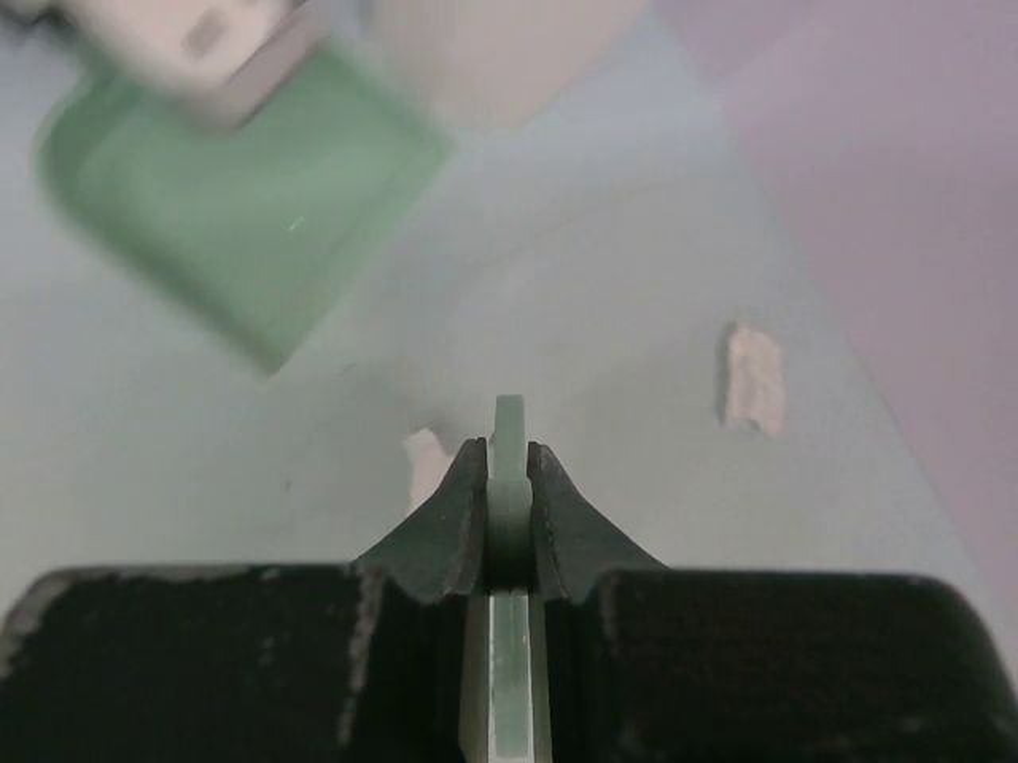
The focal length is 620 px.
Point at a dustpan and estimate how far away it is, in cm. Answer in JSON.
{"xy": [239, 207], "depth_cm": 28.7}
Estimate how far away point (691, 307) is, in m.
0.520
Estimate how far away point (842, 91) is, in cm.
52.6
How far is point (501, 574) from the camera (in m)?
0.105
